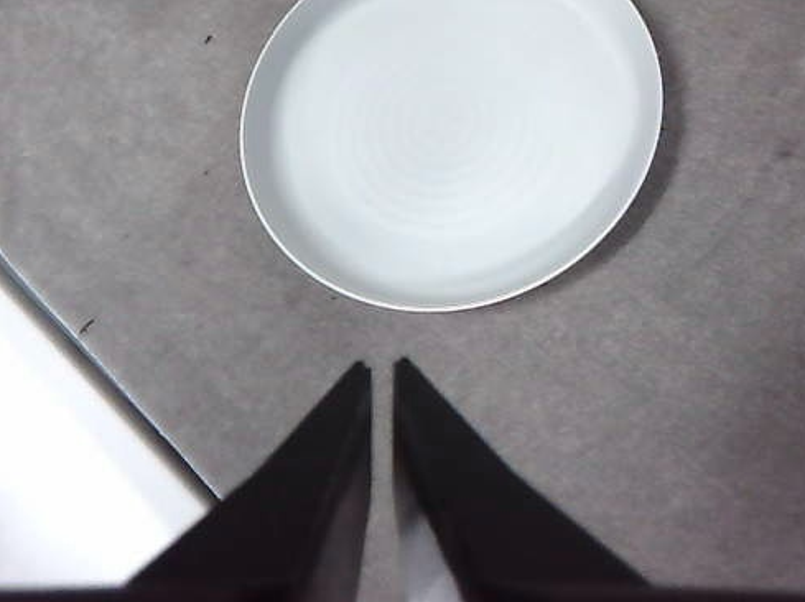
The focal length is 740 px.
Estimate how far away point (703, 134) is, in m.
0.308
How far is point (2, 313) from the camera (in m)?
0.364
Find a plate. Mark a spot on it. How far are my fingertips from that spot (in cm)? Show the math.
Where the fingertips would meet: pixel (384, 384), depth ≈ 12.3 cm
Plate: pixel (451, 114), depth ≈ 33.8 cm
Ahead = object depth − fingertip depth = 33.8 − 12.3 = 21.5 cm
Right of the fingertips ≈ 3.2 cm
Down from the fingertips ≈ -7.2 cm
Straight-line distance = √(ahead² + right² + down²) = √(21.5² + 3.2² + (-7.2)²) = 22.9 cm
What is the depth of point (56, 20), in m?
0.425
